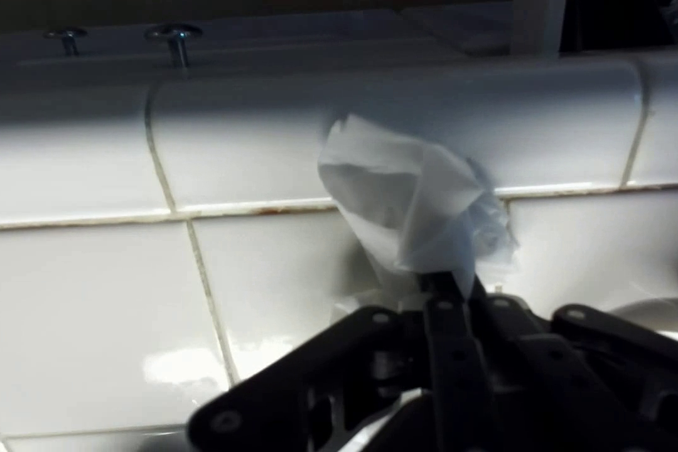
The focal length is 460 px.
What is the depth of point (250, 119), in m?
0.14
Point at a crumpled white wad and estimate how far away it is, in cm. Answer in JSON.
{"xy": [401, 207], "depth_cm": 14.7}
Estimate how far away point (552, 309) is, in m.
0.18
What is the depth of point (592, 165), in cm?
15.3
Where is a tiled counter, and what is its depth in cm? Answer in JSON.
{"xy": [81, 307], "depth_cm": 17.6}
